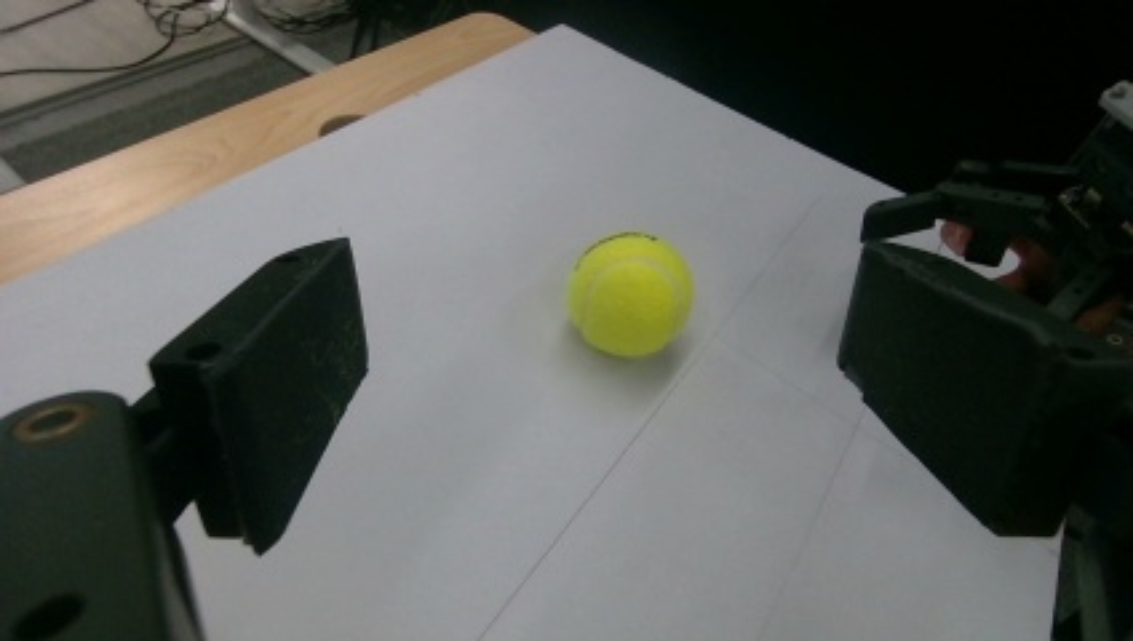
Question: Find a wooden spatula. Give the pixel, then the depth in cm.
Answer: Not found

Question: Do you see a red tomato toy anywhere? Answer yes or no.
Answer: No

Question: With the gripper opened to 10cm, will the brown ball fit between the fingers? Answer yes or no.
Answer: Not in this picture

